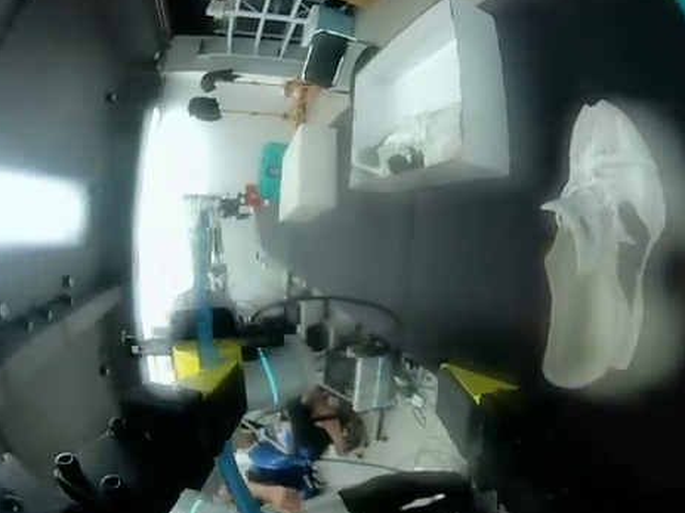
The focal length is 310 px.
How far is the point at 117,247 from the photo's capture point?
379.5 centimetres

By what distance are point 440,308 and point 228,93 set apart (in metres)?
4.721

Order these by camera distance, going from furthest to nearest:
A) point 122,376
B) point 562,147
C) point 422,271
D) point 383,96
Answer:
1. point 122,376
2. point 383,96
3. point 422,271
4. point 562,147

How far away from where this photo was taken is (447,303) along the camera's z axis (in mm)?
530

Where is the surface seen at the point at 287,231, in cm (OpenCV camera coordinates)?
(-33.8, -15.4, 190.4)

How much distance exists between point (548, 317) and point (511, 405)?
34.2 cm

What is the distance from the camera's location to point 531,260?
361 millimetres

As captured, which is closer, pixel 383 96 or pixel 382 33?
pixel 383 96

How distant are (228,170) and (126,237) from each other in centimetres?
186.1

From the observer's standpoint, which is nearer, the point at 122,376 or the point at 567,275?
the point at 567,275

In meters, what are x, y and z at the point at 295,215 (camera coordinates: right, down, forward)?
(-0.193, -0.168, 1.255)

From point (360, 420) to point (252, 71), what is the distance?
15.804 ft

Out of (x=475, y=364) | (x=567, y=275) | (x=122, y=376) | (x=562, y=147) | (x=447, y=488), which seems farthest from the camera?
(x=122, y=376)

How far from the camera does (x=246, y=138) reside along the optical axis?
4.187 meters

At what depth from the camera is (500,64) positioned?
0.374 m

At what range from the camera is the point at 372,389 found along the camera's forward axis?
201.0cm

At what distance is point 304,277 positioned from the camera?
1.511 metres

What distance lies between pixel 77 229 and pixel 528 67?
4.575 meters

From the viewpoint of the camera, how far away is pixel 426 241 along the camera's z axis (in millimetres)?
595

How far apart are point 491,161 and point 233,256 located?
4.080 meters

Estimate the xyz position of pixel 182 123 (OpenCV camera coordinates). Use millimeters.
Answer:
(-2381, -1970, 3909)

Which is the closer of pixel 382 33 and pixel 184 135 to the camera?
pixel 382 33

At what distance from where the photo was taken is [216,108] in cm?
386.0
